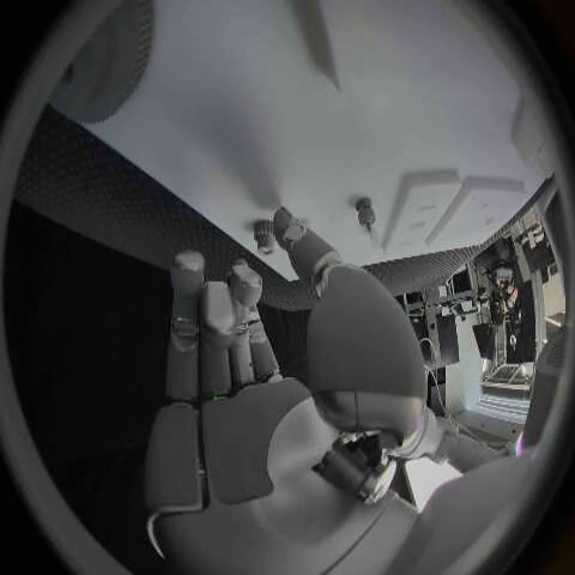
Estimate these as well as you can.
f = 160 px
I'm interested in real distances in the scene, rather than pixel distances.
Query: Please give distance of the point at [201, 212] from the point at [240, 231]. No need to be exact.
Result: About 4 cm, straight-line.
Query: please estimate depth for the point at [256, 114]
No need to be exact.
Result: 6 cm, roughly.
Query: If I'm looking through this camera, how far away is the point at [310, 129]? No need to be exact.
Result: Roughly 7 cm.
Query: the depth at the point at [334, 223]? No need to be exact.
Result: Roughly 15 cm from the viewpoint.
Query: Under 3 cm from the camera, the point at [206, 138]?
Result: nope
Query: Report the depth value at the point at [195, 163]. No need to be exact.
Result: The point at [195, 163] sits about 8 cm away.
